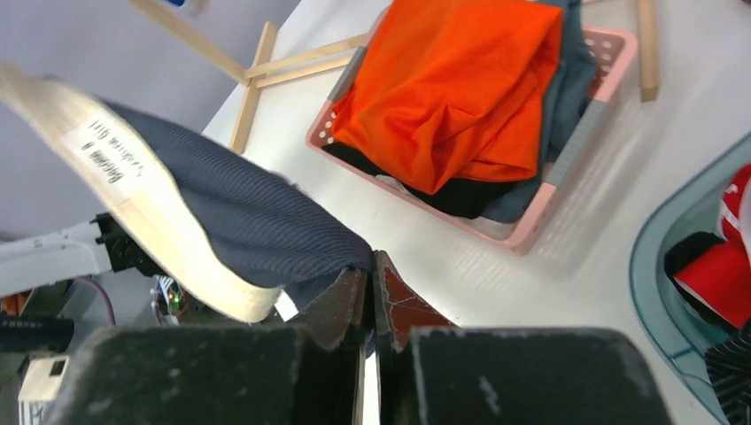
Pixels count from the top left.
Query: Along the horizontal axis, is the orange garment at 439,108 right of the end effector?
(A) No
(B) Yes
Result: B
Query: Would a 46 cm advance along the gripper axis move the fingertips beyond the level of the orange garment at 439,108?
(A) Yes
(B) No
Result: A
Query: With the orange garment at 439,108 as the reference, is the pink basket at 611,43 down or up on screen?
(A) down
(B) up
Result: B
Query: To narrow the gripper's gap from the pink basket at 611,43, is a move to the left or to the right needed?
(A) right
(B) left
Result: A
Query: Would the fingertips end up short of the pink basket at 611,43 if the gripper moved forward exactly 20 cm?
(A) No
(B) Yes
Result: B
